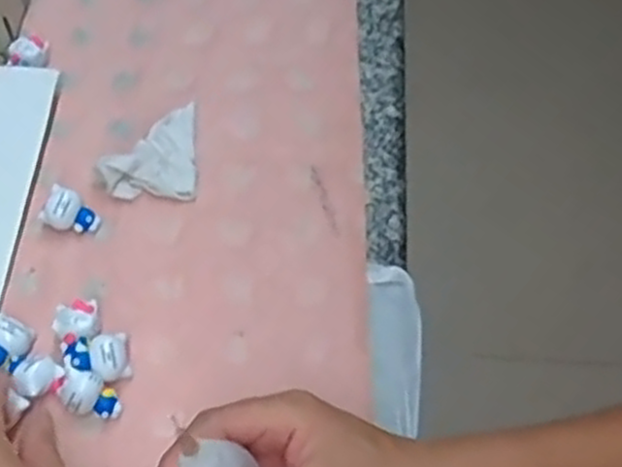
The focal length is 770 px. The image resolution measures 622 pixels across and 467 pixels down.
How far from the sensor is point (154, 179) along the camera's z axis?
0.496 m

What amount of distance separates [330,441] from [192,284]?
15.9 cm

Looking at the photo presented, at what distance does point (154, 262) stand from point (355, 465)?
0.639 ft

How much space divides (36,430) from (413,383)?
0.663ft

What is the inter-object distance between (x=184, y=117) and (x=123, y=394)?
203 mm

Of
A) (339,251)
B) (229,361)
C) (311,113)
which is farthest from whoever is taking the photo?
(311,113)

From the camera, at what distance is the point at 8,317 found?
42.7cm

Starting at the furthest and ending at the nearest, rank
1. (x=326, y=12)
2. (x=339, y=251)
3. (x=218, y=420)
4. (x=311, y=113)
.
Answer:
(x=326, y=12), (x=311, y=113), (x=339, y=251), (x=218, y=420)

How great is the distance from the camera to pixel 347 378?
1.401 feet

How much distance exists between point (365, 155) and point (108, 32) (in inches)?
8.70

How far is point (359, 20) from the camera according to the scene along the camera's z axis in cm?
60.5

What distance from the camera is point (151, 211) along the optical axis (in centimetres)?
49.2

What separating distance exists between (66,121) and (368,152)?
0.209m

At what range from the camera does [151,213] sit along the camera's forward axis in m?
0.491

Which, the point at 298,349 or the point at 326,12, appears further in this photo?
the point at 326,12

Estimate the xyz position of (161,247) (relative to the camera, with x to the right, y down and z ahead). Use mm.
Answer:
(-93, 9, 476)

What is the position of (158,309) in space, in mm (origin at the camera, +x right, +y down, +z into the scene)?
(-90, 45, 449)

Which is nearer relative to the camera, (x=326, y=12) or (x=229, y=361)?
(x=229, y=361)

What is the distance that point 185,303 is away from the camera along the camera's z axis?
0.452 metres

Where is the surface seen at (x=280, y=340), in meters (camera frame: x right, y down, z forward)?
(-0.017, 0.062, 0.440)

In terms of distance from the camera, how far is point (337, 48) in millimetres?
581

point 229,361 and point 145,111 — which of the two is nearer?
point 229,361

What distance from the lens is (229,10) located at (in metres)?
0.604
